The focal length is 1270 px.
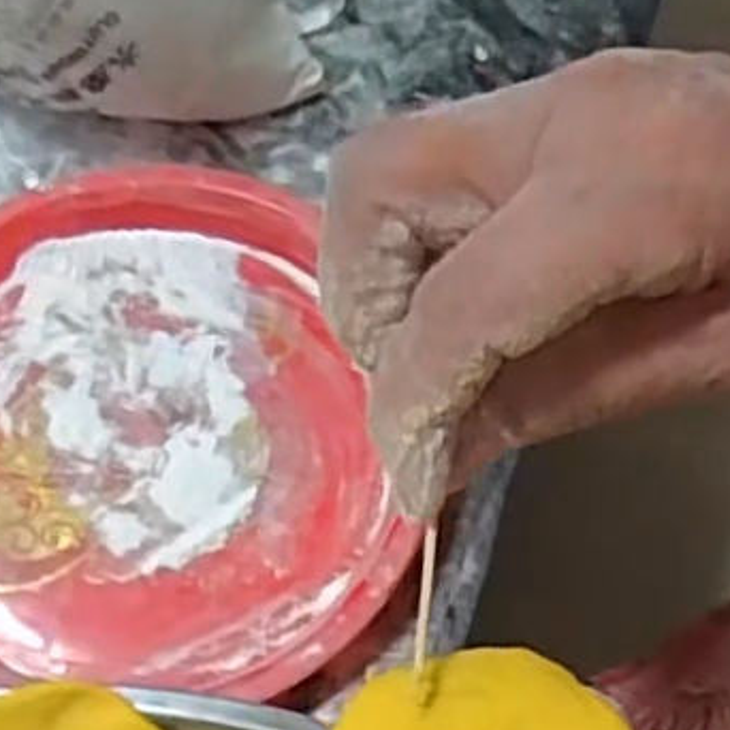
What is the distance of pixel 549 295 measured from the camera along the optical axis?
0.201 m

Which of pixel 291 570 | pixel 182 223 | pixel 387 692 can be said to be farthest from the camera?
pixel 182 223

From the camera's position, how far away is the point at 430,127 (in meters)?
0.213

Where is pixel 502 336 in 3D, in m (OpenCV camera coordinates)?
(0.022, -0.005, 0.203)

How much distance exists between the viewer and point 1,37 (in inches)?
17.47

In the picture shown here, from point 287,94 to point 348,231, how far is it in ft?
0.927

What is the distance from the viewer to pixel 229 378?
43.4cm

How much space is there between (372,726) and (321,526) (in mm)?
185

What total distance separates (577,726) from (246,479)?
0.204 m

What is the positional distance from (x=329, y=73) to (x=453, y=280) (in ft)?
1.019

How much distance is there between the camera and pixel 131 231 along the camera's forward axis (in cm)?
46.0

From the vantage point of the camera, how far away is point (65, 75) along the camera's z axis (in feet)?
1.452

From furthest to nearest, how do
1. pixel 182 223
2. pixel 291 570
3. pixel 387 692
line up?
pixel 182 223
pixel 291 570
pixel 387 692

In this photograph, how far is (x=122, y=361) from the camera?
439 mm

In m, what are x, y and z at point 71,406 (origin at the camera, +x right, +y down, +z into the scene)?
(-0.100, 0.014, 0.431)

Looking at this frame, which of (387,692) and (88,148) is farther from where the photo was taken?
(88,148)

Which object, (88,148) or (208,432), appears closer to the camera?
(208,432)

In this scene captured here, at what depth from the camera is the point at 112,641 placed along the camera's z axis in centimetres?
39.5

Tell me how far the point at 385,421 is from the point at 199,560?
207 mm

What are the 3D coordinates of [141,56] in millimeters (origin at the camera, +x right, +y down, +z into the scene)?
(-79, -108, 447)

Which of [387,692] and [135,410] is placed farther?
[135,410]

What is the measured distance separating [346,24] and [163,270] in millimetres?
135

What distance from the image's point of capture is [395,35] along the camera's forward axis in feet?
1.670
